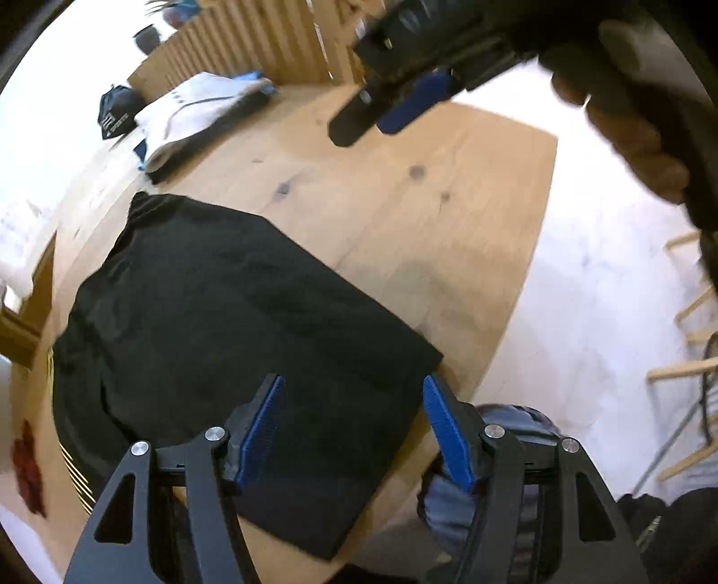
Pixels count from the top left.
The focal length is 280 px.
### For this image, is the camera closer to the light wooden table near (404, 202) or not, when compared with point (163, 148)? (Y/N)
Y.

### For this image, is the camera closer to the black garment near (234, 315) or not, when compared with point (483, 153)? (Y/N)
Y.

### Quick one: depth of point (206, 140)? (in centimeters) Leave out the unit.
36.0

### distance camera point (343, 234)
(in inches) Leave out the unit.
8.3

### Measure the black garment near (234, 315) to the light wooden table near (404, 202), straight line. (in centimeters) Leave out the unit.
16.3

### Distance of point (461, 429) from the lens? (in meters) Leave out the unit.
0.074

